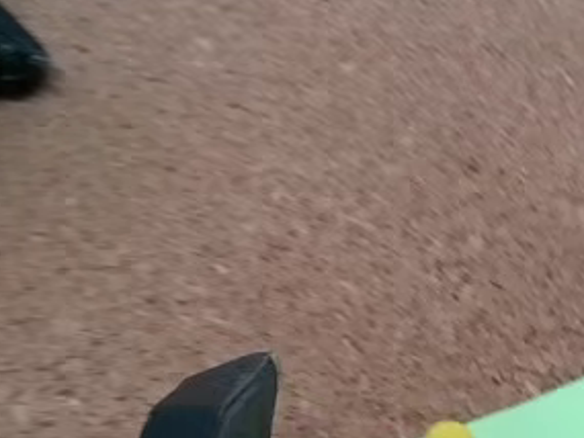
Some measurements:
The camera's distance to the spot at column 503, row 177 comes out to 15.8 cm.
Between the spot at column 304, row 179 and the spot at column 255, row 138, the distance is 1.7 cm.
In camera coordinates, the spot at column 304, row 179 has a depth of 16.3 cm.
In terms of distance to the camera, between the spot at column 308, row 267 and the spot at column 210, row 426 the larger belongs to the spot at column 308, row 267.
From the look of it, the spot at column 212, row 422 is 8.3 cm from the camera.
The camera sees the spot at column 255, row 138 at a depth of 17.3 cm.
